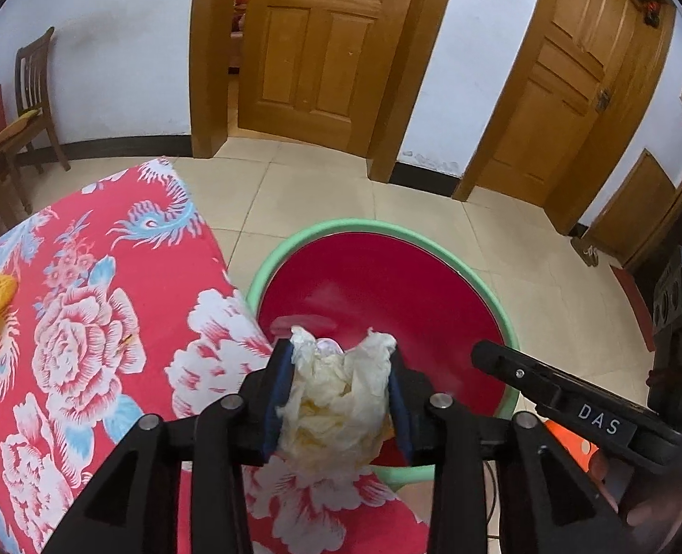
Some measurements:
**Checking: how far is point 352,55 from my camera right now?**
Around 105.4 centimeters

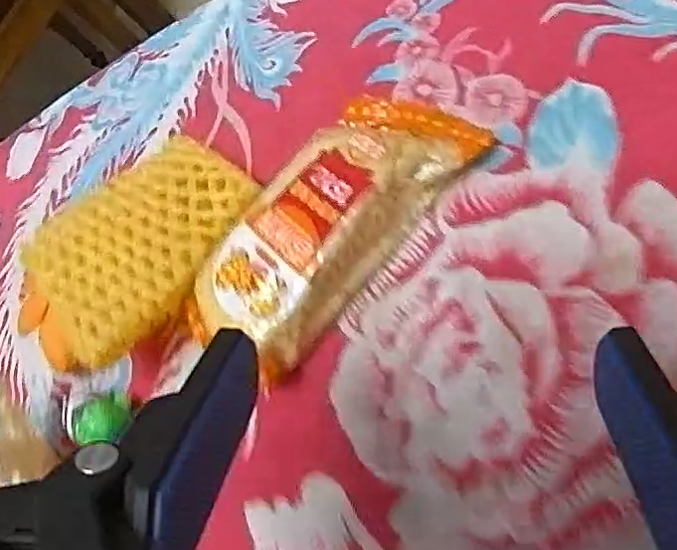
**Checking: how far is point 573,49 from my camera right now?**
Around 17.6 centimeters

